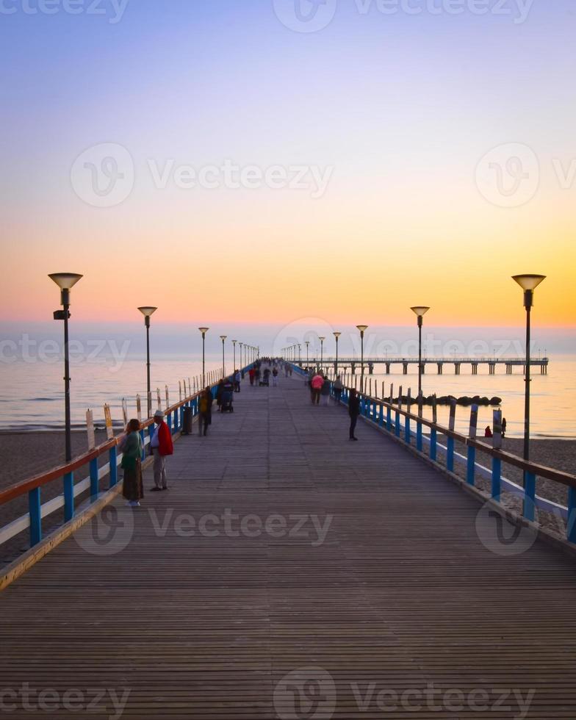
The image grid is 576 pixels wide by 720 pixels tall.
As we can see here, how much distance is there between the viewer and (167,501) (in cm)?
1165

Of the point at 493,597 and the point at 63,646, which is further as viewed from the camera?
the point at 493,597

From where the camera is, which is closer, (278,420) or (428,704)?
(428,704)

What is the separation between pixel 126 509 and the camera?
11.0m

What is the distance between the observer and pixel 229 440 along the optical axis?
2008 cm

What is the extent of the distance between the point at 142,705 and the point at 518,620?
331 centimetres

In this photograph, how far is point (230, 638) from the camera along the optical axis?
5754 mm

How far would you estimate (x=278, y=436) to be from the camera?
822 inches

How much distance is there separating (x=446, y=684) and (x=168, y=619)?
7.98ft

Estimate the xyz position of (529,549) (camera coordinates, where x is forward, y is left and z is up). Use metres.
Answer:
(8.57, -2.86, -2.24)

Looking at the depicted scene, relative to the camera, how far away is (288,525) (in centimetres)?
979

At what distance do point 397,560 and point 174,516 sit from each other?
147 inches

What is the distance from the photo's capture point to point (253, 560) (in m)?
8.05

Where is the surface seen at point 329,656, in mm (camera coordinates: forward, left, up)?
(5387, -309, -2208)

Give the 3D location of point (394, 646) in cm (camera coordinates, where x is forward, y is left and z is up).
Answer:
(561, -82, -222)

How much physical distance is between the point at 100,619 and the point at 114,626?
0.77ft

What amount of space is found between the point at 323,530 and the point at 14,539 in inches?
326

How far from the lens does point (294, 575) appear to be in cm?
749

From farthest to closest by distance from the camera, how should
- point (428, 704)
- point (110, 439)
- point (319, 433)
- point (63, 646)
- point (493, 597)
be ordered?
point (319, 433) > point (110, 439) > point (493, 597) > point (63, 646) > point (428, 704)

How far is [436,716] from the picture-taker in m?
4.55

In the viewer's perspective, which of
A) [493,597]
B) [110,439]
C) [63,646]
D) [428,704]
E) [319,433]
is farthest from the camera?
[319,433]

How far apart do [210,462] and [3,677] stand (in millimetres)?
10984

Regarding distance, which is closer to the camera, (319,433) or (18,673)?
(18,673)
